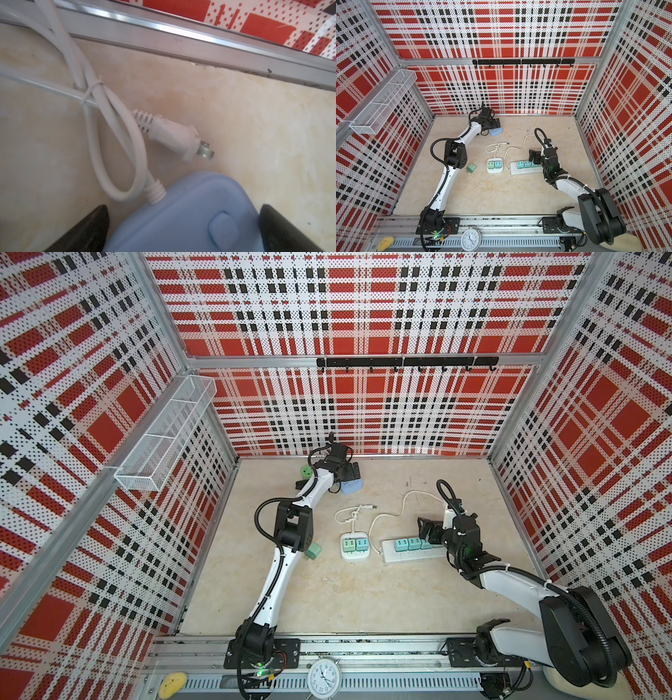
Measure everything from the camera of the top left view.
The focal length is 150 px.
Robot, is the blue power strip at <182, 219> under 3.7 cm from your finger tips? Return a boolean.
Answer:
true
